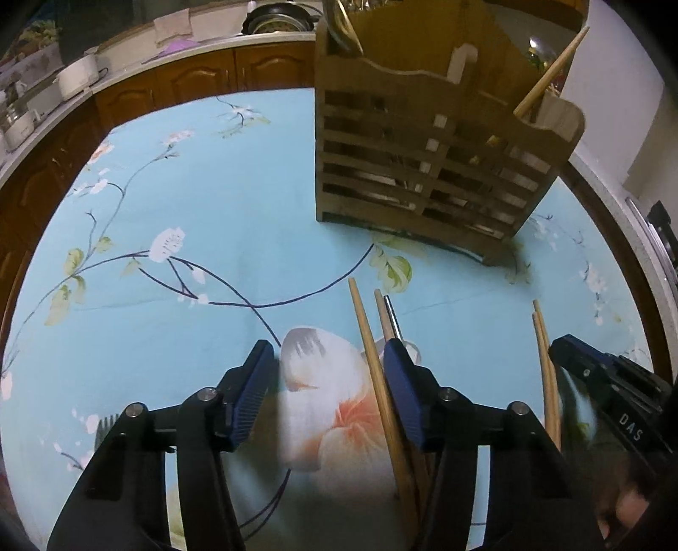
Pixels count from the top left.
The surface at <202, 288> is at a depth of 14.9 cm.
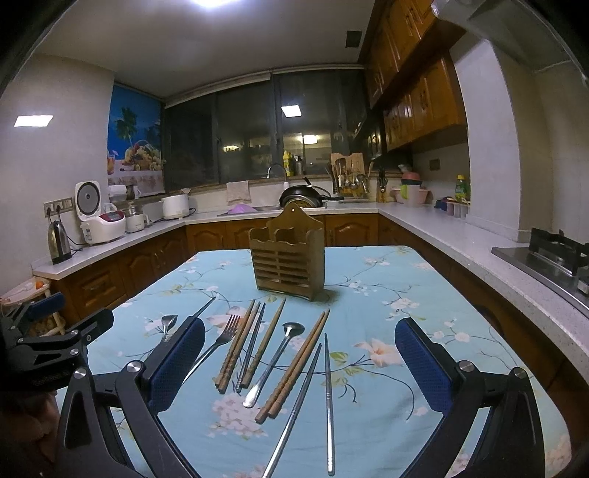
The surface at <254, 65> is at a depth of 165.2 cm.
